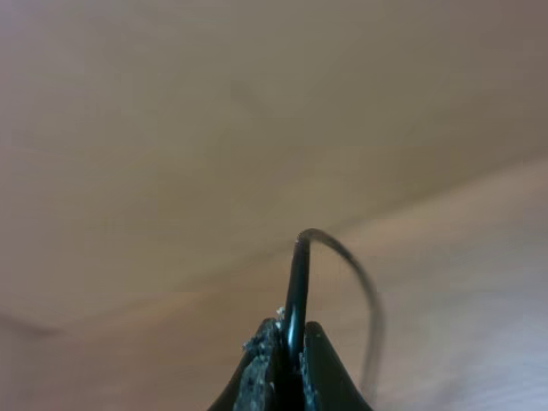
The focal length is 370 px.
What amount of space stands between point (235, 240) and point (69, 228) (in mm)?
270

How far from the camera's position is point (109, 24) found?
1.208ft

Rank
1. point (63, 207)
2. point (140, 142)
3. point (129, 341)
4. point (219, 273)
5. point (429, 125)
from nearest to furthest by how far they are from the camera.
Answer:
1. point (429, 125)
2. point (140, 142)
3. point (63, 207)
4. point (219, 273)
5. point (129, 341)

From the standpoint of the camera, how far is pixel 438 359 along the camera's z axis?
0.42 metres

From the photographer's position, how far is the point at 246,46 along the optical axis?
38.1 cm

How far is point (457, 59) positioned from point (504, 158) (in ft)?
0.59

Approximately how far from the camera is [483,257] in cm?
45.6

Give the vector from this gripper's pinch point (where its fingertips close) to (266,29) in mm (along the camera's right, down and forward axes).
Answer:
(-13, -209, 271)

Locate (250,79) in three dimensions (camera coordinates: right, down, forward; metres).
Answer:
(-0.025, -0.139, 0.410)

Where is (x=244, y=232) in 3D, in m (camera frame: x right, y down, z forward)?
(-0.047, 0.045, 0.623)

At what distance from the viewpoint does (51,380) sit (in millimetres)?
888

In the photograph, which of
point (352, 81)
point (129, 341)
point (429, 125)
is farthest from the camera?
point (129, 341)

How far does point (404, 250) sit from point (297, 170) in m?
0.20

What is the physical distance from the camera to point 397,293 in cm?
49.9

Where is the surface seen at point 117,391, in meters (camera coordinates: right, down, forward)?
(-0.301, 0.358, 0.734)

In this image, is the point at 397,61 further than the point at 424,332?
No

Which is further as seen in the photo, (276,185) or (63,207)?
(63,207)

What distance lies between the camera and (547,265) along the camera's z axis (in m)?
0.41

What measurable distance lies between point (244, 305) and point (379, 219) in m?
0.28

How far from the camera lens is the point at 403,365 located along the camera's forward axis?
0.44 metres

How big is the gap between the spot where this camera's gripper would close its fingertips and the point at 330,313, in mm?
475

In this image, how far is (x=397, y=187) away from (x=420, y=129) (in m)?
0.11

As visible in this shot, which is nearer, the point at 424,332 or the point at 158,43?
the point at 158,43

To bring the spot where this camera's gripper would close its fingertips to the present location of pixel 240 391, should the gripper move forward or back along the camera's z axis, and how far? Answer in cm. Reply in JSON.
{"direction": "back", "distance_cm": 3.4}

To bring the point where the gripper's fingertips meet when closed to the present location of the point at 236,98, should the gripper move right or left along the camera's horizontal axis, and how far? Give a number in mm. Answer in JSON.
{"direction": "left", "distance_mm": 49}

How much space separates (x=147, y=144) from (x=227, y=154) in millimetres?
101

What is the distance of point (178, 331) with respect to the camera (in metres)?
0.72
